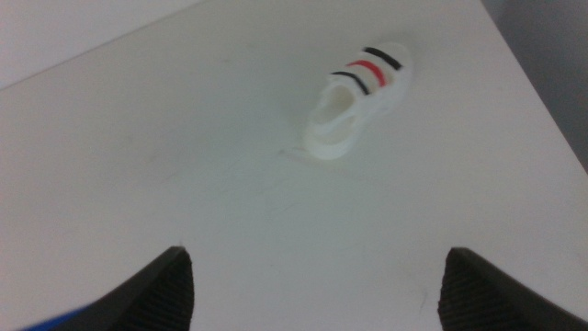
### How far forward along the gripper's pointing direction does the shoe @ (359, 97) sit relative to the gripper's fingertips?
245 mm

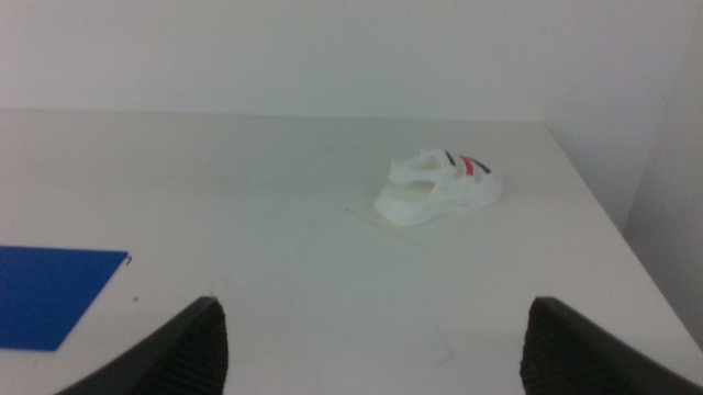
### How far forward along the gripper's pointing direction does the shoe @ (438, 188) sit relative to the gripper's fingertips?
308 mm

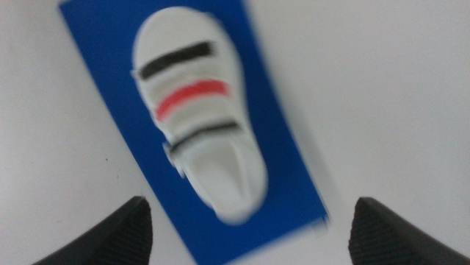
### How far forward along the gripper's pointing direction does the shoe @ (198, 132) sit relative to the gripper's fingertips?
76 mm

